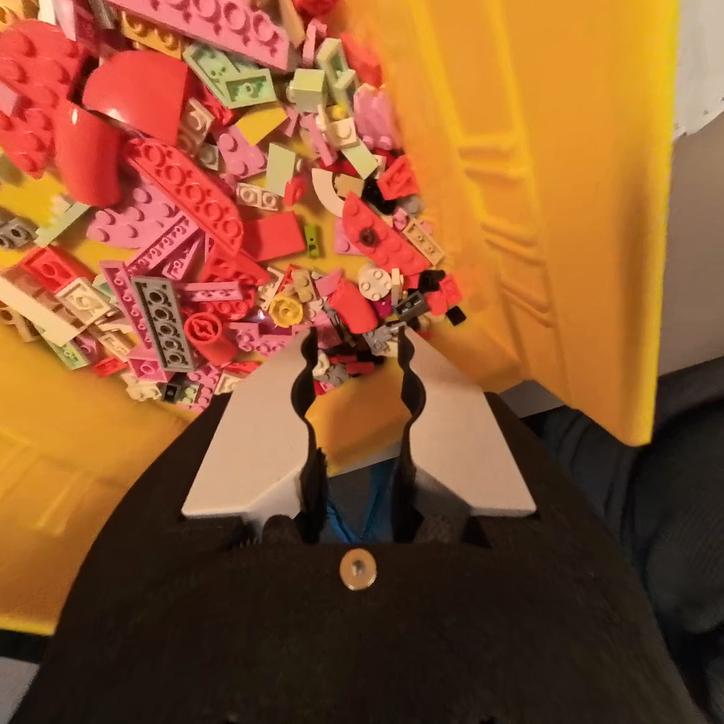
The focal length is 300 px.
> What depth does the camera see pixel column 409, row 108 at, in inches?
3.8 inches.
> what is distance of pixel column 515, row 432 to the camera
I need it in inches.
Roughly 3.2 inches.
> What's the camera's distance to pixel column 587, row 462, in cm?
37.0 centimetres, roughly.
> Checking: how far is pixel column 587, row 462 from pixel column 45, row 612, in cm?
Estimated: 46.9 centimetres.
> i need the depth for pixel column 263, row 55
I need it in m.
Approximately 0.095 metres.
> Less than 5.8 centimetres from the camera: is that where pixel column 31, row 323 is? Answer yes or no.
no
